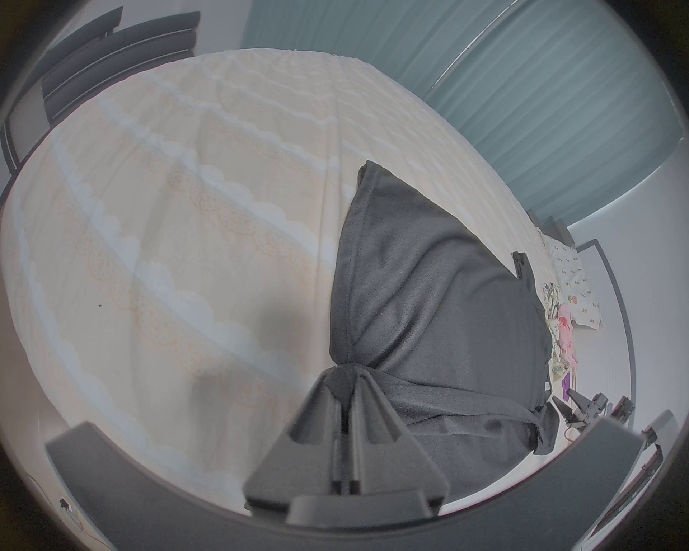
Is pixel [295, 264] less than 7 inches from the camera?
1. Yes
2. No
1
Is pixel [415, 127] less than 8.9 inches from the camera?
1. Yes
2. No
2
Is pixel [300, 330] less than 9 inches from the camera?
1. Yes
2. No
1
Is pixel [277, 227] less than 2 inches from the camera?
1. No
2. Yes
1
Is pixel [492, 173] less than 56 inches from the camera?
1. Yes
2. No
1
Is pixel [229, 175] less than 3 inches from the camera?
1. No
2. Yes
1
